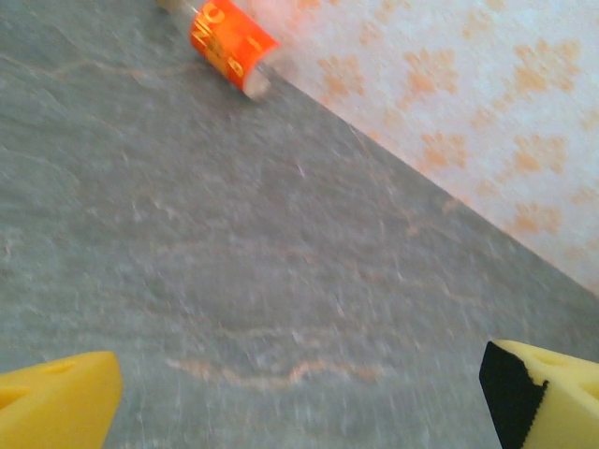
Prompt: In this picture, the bottle @ column 246, row 55 is left of the gripper or right?
Response: left

Prompt: How far do the arm's fingertips sit from the orange label @ column 229, row 39, in mm? Digits only.
Response: 324

Prompt: Along the approach axis only, how far from the fingertips to the bottle @ column 246, row 55, in mm? Digits only.
Response: 300

